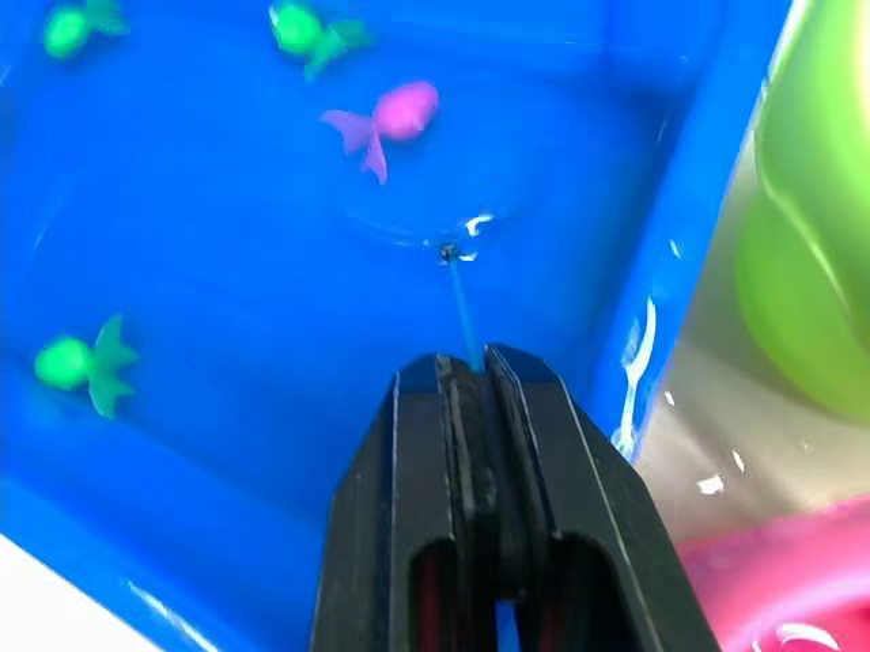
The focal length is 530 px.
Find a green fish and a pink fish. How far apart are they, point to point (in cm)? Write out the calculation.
Green fish: at (83, 364), depth ≈ 16.8 cm
Pink fish: at (394, 113), depth ≈ 17.6 cm
Gap across the image ≈ 12.9 cm
Depth gap = 17.6 - 16.8 = 0.8 cm
Straight-line distance = √(gap across the image² + depth gap²) = √(12.9² + 0.8²) = 12.9 cm
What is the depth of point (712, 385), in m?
0.150
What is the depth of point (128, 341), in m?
0.176
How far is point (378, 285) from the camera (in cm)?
16.2
